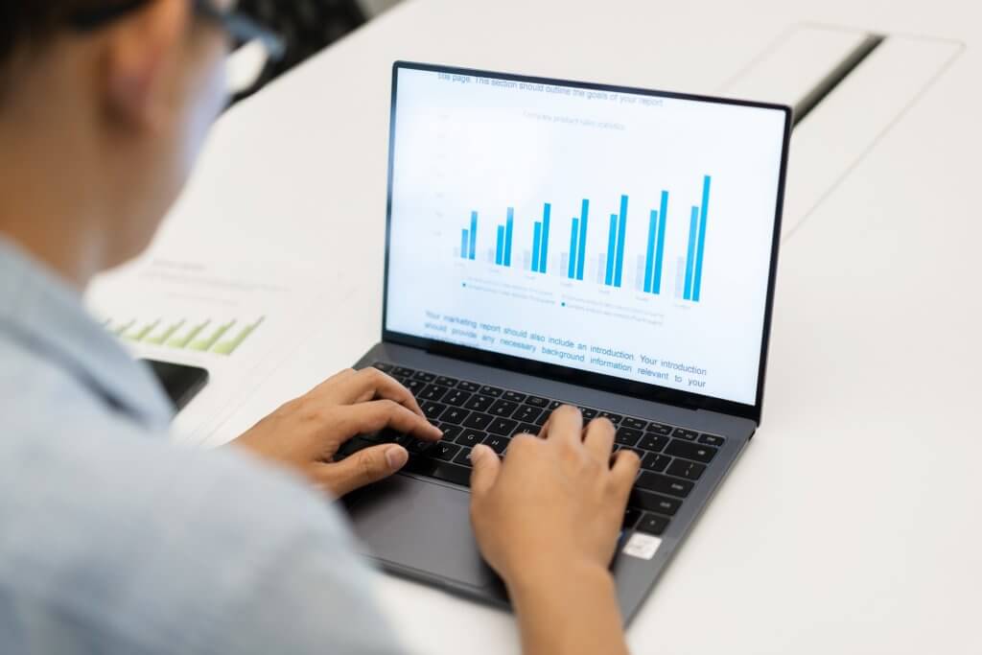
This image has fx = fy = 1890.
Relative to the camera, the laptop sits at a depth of 4.2 feet.
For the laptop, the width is 0.9 feet.
